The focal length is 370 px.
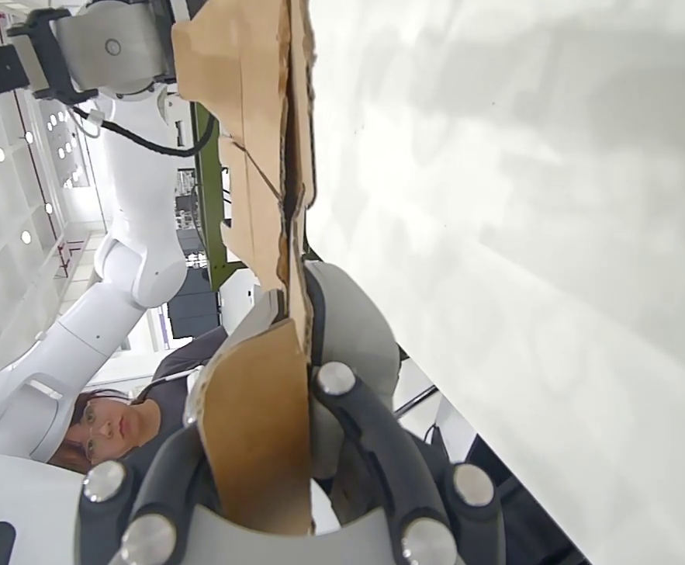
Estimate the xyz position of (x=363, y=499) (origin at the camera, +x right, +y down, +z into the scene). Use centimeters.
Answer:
(0.4, 4.5, 7.6)

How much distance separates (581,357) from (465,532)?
0.251m

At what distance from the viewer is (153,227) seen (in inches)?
15.74

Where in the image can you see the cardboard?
(254, 88)

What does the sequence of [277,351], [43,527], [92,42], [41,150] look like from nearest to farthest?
[277,351] → [92,42] → [43,527] → [41,150]

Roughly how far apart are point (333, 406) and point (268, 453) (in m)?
0.018

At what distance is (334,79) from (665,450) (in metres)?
0.551

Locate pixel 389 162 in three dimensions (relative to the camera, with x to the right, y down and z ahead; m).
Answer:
(0.055, -0.146, 0.451)

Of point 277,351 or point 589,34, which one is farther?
point 589,34

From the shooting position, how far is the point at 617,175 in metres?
0.228

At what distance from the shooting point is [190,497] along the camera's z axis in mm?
63

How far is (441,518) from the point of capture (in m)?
0.063

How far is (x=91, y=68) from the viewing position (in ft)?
0.645

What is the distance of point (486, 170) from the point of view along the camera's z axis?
0.321 meters

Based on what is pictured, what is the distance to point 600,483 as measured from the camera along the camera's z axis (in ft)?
0.872

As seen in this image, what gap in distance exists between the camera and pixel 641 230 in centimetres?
22.1

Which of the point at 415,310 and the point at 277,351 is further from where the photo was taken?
the point at 415,310
